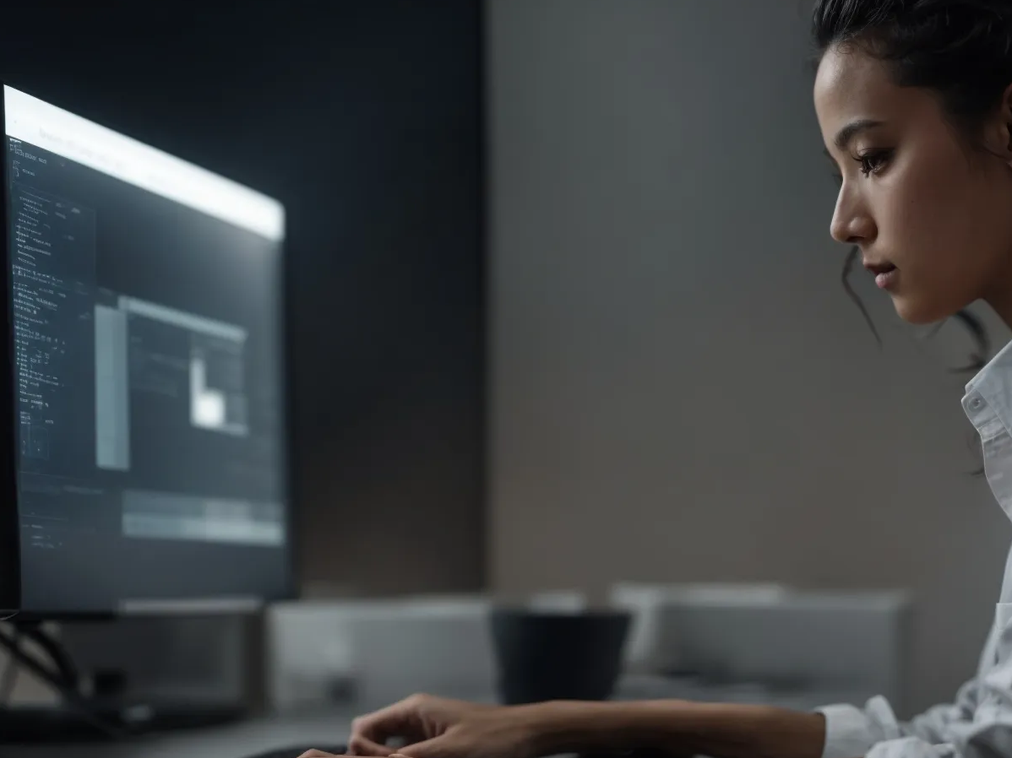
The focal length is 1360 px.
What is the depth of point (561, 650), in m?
1.31
